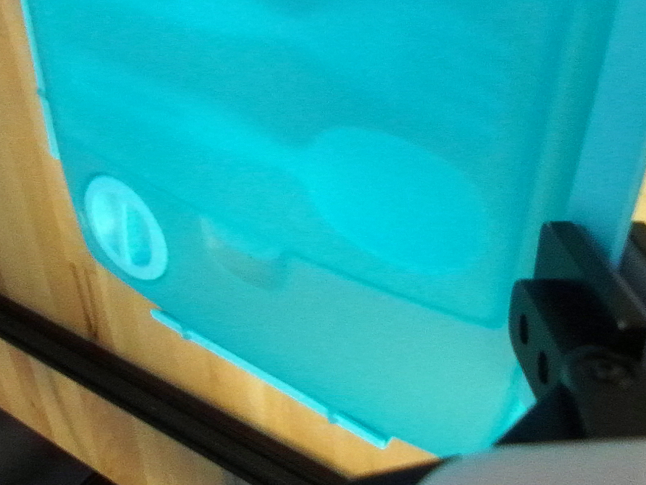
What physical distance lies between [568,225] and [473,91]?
0.112ft

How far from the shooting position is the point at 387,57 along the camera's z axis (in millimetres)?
169

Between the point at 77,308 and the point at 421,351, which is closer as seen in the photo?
the point at 421,351

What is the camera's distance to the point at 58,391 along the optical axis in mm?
578

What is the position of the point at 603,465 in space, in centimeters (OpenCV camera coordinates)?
(2.9, 2.3, 8.0)

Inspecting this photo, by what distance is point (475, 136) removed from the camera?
166mm

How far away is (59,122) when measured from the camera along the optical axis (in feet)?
0.852

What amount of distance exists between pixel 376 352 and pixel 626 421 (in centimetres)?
11.8

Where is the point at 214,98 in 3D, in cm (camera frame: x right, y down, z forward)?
(-3.0, -4.0, 20.9)

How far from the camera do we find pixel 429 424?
0.223 meters

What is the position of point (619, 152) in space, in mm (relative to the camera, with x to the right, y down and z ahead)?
(54, -17, 141)

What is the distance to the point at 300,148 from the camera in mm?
199

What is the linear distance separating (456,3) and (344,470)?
30.3 cm

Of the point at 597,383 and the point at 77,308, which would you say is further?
the point at 77,308

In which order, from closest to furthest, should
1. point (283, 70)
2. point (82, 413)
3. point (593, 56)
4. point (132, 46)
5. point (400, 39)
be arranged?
point (593, 56) → point (400, 39) → point (283, 70) → point (132, 46) → point (82, 413)

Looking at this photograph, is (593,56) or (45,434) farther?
(45,434)

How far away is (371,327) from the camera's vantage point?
0.217 metres

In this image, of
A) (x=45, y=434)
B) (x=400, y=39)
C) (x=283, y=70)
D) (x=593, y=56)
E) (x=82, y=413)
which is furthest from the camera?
(x=45, y=434)

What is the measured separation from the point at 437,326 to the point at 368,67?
0.071m

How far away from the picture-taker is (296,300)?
0.760 ft

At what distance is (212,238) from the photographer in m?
0.240

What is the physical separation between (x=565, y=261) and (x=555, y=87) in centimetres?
3.4

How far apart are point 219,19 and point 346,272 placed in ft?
0.247
